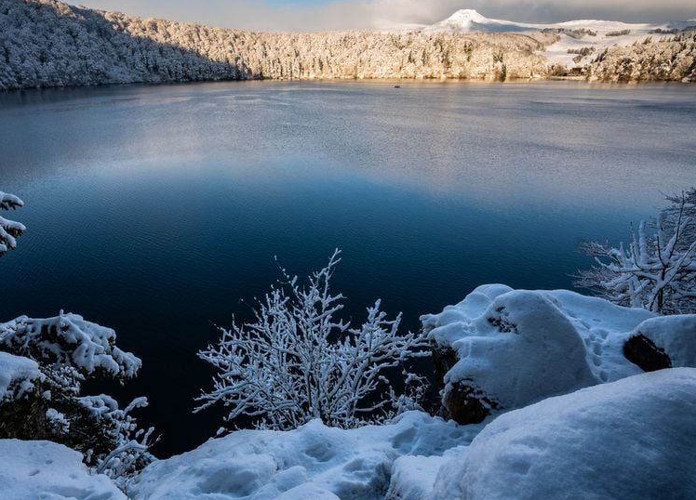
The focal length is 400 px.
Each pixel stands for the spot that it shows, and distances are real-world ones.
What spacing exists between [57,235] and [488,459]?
30.2 meters

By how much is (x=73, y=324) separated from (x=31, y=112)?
89.1 meters

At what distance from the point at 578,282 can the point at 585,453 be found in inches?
822

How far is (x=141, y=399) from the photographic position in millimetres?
9679

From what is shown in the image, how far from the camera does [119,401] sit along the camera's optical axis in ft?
49.4

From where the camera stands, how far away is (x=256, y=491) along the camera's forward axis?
6.14 meters

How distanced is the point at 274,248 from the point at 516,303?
59.6ft

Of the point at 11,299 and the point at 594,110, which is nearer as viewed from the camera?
the point at 11,299

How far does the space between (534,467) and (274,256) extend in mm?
21881

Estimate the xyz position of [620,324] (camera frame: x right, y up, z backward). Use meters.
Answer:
(6.30, -1.75, -10.32)

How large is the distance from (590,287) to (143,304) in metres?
23.8

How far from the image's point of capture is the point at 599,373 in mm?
8592

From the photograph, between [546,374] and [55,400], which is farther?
[546,374]

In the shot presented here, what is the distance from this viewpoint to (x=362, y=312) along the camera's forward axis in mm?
20192

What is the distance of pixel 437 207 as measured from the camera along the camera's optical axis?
3188 centimetres

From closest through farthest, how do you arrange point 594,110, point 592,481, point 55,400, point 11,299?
1. point 592,481
2. point 55,400
3. point 11,299
4. point 594,110

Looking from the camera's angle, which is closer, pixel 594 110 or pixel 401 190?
pixel 401 190

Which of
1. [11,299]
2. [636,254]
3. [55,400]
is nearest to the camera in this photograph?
[55,400]

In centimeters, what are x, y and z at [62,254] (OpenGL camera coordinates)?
(-1818, -26, -2321)

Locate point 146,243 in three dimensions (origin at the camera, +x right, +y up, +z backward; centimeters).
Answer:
(-1343, 41, -2489)

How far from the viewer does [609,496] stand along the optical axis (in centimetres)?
325

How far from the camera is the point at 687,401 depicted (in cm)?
380

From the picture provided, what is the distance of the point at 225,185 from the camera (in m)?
35.4
